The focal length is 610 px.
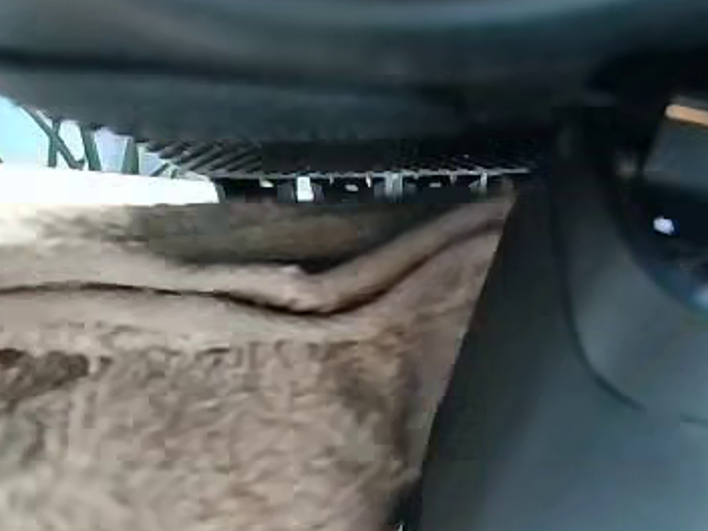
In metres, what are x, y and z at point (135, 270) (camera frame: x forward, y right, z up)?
(0.085, -0.030, -0.001)

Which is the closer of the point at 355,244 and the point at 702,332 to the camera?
the point at 702,332

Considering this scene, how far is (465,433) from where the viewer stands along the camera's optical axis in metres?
0.072

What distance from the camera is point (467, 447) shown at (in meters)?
0.072

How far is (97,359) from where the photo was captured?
8.9cm

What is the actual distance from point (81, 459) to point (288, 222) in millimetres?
45

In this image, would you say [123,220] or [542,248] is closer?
[542,248]

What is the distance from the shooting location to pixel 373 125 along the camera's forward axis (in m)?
0.068

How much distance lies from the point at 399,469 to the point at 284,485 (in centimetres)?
1.7

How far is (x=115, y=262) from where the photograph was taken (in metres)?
0.086

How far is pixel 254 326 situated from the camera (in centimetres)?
8.7

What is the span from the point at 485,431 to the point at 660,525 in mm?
21

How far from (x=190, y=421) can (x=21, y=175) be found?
4.8 cm

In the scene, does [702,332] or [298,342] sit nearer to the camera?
[702,332]

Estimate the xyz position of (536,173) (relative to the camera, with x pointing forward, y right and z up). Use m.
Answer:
(0.067, 0.020, 0.010)

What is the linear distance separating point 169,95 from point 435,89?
1.09 inches

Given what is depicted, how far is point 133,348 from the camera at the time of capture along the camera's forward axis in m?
0.089

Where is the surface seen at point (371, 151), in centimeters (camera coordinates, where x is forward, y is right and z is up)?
(7.4, 0.2, 1.3)

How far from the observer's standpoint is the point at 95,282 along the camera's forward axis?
86 mm

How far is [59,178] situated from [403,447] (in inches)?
2.62

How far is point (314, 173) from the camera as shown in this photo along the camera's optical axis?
0.082 metres
